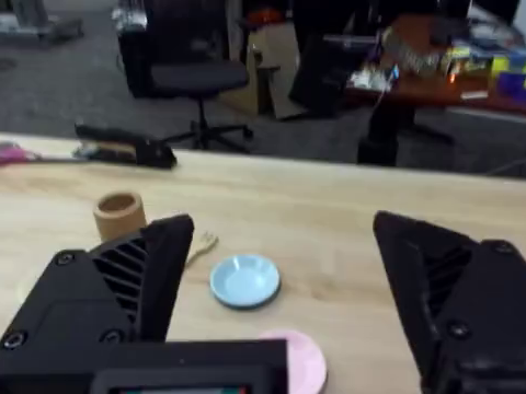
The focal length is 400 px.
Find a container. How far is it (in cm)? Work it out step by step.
Pixel: (121, 213)
Endpoints: (96, 221), (142, 206)
Span in the image = √((142 − 96)² + (221 − 206)²) = 48 px
Actual span ≈ 5.6 cm
Depth = focal length × actual span ÷ span in the image = 400 × 5.6 ÷ 48 = 46.7 cm
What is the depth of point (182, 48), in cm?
251.3
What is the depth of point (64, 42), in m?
4.955
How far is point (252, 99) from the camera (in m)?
3.045
